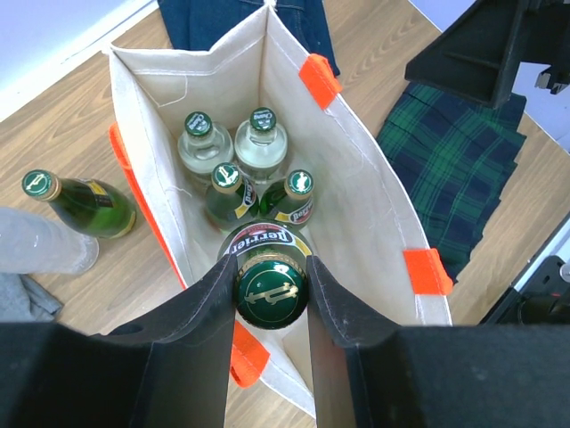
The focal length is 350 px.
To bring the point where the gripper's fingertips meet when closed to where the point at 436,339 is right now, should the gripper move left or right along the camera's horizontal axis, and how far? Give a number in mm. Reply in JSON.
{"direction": "right", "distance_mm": 21}

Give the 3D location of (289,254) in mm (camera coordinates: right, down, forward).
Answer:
(1, 16, 157)

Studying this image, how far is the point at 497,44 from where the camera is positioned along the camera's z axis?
0.686ft

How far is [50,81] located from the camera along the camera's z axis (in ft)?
1.71

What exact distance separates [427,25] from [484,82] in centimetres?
47.0

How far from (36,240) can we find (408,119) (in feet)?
1.67

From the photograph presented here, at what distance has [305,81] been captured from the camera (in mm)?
297

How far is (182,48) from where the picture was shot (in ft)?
1.72

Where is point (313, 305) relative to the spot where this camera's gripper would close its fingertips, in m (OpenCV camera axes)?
(0.014, 0.006, -0.050)

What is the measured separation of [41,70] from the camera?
0.52 metres

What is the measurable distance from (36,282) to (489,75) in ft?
1.83

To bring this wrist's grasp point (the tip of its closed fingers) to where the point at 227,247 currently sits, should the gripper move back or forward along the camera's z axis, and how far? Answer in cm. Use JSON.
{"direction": "forward", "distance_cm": 3.2}

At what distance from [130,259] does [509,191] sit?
23.56 inches

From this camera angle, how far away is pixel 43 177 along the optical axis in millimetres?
311

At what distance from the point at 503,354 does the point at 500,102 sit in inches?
9.09

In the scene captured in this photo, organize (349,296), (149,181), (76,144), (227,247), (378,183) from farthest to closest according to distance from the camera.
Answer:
(76,144) > (378,183) > (149,181) > (227,247) > (349,296)

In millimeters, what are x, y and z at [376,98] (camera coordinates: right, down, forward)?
(145, -196, 568)

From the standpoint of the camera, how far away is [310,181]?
0.34 m

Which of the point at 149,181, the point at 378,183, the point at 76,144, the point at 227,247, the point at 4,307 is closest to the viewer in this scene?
the point at 227,247

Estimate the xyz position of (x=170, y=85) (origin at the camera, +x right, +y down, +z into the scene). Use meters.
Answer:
(-0.102, -0.116, 0.302)

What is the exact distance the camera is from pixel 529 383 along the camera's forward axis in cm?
3.3

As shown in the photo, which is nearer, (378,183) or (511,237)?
(378,183)

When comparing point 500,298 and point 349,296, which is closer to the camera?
point 349,296

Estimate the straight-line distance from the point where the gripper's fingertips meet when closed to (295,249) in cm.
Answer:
1.9

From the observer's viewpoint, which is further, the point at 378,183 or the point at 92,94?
the point at 92,94

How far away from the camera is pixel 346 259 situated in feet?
1.41

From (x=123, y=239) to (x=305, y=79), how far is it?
0.35m
